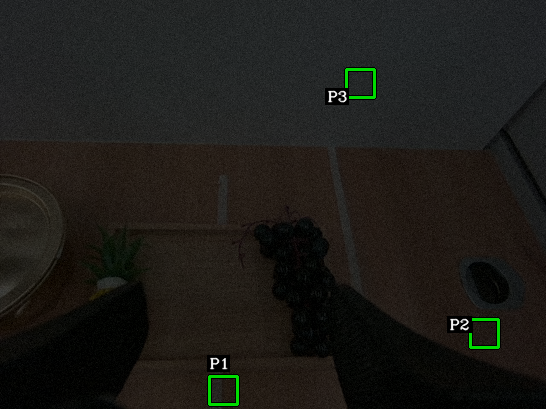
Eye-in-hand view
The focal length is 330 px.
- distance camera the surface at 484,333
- 38.2 centimeters.
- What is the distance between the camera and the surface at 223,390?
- 33.0 centimeters.
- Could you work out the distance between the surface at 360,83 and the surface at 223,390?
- 38.9 centimeters.
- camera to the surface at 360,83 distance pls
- 41.8 centimeters.
